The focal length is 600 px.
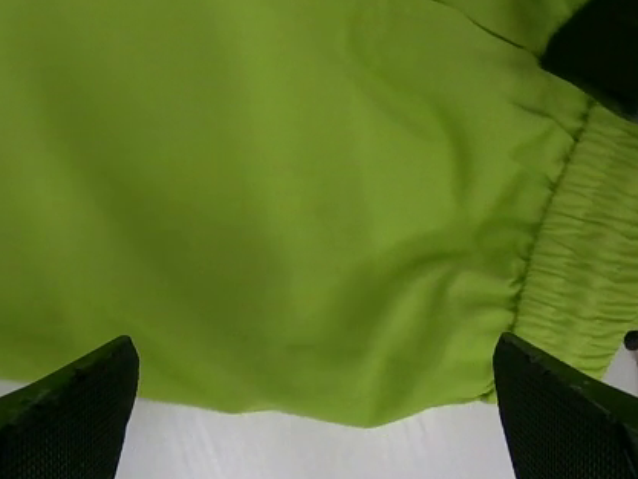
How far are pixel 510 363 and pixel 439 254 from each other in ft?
0.378

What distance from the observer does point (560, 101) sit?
0.833 feet

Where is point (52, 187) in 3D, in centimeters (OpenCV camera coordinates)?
(-9.4, -1.8, 21.1)

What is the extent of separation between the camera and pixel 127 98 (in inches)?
8.55

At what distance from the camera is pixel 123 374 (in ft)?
0.460

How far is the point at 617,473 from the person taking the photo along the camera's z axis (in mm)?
87

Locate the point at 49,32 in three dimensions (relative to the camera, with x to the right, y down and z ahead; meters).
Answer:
(-0.093, -0.071, 0.210)

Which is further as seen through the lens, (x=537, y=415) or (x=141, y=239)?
(x=141, y=239)

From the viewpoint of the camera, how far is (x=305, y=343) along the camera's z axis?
0.236 meters

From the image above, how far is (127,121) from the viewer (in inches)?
8.54

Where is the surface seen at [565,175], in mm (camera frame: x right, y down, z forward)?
(103, -27, 254)

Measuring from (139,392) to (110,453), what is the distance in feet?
0.325

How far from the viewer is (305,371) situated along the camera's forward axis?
0.780 ft

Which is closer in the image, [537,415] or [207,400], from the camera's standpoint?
[537,415]

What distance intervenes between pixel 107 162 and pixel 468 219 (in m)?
0.145

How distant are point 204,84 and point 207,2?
0.029 m

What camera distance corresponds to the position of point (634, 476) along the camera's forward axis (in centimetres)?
8.3

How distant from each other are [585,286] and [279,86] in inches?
5.84

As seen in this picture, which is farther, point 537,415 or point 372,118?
point 372,118

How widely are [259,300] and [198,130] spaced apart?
0.067 meters

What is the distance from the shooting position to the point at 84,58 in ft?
0.700
